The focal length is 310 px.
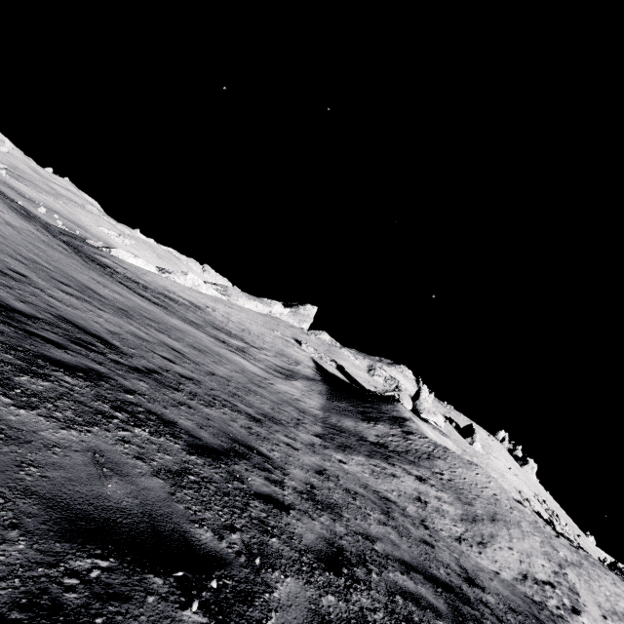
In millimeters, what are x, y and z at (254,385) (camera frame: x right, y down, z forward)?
(-2455, 3169, 13430)

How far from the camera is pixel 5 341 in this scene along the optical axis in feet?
12.2

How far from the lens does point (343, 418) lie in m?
17.2

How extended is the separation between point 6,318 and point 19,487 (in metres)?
4.02

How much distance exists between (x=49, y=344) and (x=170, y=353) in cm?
516

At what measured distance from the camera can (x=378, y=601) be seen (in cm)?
345

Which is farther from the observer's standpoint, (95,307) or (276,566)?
(95,307)

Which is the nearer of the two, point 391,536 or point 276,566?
point 276,566

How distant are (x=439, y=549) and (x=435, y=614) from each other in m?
4.66

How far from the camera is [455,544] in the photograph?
964 cm

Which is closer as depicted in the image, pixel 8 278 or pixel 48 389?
pixel 48 389

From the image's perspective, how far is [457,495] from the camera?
13.8 meters

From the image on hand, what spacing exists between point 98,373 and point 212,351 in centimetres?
1025

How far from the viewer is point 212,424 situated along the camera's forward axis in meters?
5.92

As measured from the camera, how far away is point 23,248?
10.2 m

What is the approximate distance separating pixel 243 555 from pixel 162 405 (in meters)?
3.12

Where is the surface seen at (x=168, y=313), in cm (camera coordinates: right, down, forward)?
(-815, 8, 1769)

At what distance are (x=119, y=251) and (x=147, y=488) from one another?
33.4 m

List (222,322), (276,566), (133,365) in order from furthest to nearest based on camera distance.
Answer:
(222,322)
(133,365)
(276,566)

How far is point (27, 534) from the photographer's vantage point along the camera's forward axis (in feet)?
5.37

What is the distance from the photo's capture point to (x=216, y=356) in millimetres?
14312

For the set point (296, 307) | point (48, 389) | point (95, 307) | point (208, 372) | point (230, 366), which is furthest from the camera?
point (296, 307)

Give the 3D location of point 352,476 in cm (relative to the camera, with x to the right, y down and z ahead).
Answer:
(124, 501, 952)
